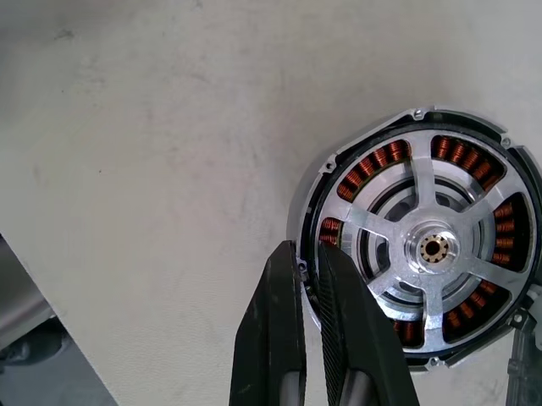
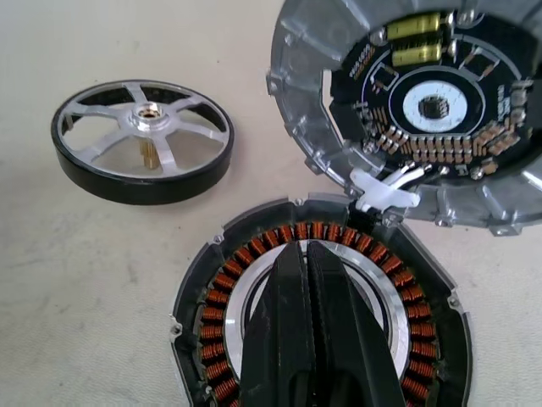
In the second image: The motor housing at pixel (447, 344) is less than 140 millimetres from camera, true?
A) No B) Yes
B

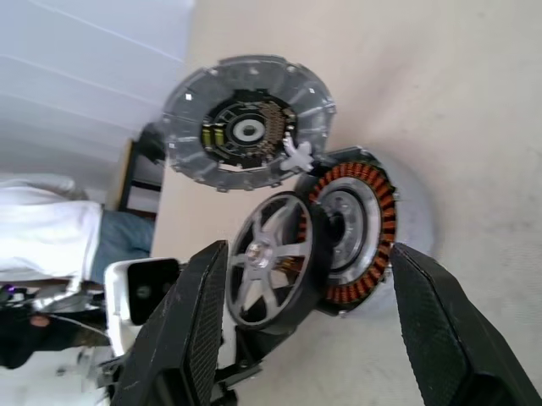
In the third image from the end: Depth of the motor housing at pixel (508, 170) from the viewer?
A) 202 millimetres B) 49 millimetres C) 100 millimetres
C

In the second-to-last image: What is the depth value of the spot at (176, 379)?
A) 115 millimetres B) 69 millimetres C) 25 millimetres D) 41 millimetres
A

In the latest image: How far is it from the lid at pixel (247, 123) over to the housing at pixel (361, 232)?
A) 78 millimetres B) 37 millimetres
A

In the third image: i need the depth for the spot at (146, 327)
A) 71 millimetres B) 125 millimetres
A

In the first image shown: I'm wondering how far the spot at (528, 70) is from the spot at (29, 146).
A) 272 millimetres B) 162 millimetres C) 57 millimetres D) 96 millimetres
A

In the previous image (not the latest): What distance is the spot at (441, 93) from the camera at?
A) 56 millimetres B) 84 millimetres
B

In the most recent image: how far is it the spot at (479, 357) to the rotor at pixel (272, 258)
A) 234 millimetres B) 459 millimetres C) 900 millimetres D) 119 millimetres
D

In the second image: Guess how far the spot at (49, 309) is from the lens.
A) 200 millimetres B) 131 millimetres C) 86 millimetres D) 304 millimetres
B

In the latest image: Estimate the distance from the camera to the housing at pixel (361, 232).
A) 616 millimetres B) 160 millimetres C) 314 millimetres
B

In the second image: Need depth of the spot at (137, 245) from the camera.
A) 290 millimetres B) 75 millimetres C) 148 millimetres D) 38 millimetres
C

